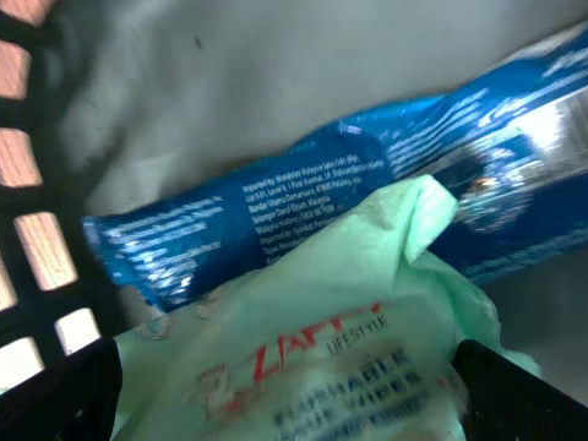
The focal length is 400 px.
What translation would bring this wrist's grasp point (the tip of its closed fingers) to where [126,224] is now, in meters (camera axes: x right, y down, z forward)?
(-0.045, -0.033, 0.019)

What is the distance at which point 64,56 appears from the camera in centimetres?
13.5

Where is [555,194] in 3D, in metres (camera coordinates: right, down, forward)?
(0.069, -0.007, 0.106)

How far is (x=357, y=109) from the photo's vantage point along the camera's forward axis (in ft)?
0.406

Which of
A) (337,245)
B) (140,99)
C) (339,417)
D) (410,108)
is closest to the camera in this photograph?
(339,417)

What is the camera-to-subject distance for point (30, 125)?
0.426 feet

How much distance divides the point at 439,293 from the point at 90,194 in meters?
0.123

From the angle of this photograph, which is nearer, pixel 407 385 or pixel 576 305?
pixel 407 385

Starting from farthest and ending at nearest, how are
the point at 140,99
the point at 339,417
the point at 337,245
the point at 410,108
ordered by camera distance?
the point at 140,99
the point at 410,108
the point at 337,245
the point at 339,417

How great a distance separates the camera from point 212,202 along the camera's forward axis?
0.372 ft

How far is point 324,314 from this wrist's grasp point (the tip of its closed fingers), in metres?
0.018

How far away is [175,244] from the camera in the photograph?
0.114 metres

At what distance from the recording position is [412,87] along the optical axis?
4.72 inches

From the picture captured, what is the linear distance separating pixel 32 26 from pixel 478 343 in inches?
6.24

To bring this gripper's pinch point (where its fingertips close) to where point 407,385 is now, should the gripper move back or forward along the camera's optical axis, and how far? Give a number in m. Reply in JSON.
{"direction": "back", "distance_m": 0.019}

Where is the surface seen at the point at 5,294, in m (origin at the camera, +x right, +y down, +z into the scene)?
(-0.084, 0.022, 0.112)

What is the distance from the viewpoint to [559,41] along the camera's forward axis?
0.105 metres

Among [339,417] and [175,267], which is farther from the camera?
[175,267]

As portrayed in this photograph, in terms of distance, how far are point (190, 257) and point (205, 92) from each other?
2.21 inches

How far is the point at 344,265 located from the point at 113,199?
0.096 meters

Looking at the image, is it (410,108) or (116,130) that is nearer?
(410,108)

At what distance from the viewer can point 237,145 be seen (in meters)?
0.133

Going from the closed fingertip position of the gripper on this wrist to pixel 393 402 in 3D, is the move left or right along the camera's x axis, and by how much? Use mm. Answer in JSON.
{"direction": "right", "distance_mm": 22}

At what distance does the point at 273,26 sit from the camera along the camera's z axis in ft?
0.408

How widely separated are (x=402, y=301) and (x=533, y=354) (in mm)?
63

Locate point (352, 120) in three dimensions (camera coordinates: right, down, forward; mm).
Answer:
(17, -29, 118)

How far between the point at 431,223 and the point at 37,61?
0.442ft
